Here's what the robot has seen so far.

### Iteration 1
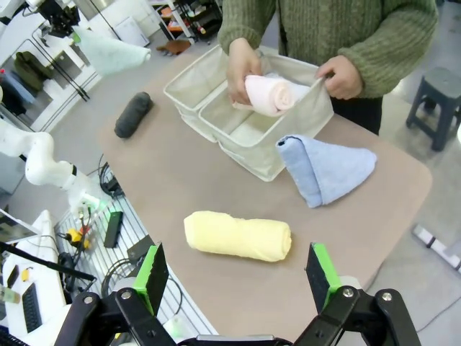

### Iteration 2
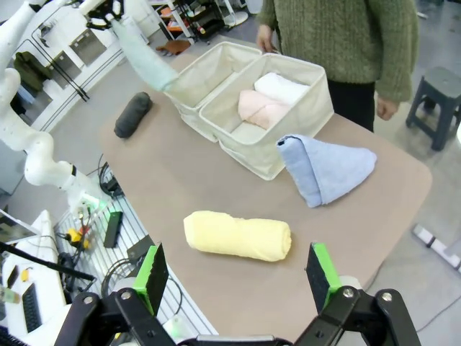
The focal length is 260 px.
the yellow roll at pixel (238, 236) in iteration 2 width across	7.9 cm
